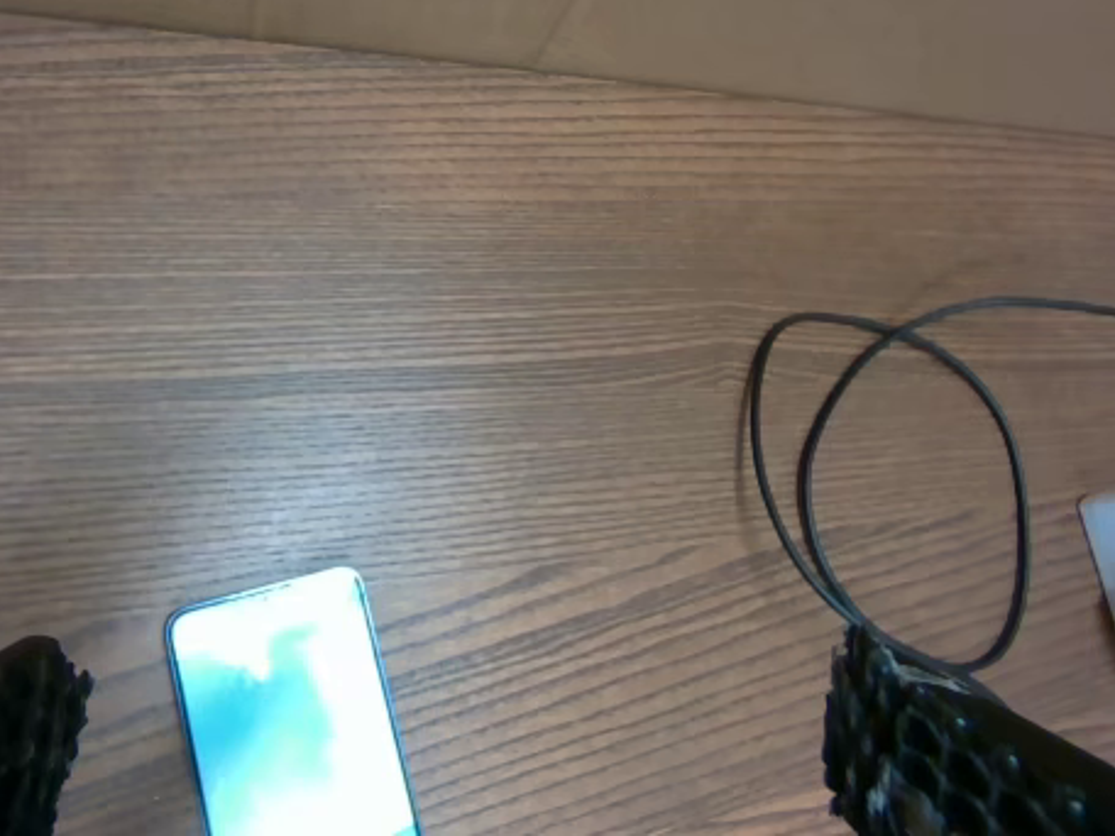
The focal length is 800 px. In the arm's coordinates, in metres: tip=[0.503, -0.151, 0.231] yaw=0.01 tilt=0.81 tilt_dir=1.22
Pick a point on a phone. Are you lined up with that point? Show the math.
Phone: pixel (277, 666)
Going straight down, the gripper lands at: (249, 643)
Gap right in the picture ≈ 0.012 m
Gap up in the picture ≈ -0.008 m
Picture right, in the arm's axes = (cos(yaw), sin(yaw)) = (cos(0.01), sin(0.01)) = (1.000, 0.010)
Picture up, in the arm's axes = (-sin(yaw), cos(yaw)) = (-0.010, 1.000)
Move = gap right × picture right + gap up × picture up = 0.012 × (1.000, 0.010) + (-0.008) × (-0.010, 1.000) = (0.012, -0.008) m
Goal = tip + move = (0.503, -0.151) + (0.012, -0.008) = (0.515, -0.159) m
Length of the move = √(0.012² + (-0.008)²) = 0.014 m
Lined up (within 0.02 m)? 0.014 < 0.02, so yes
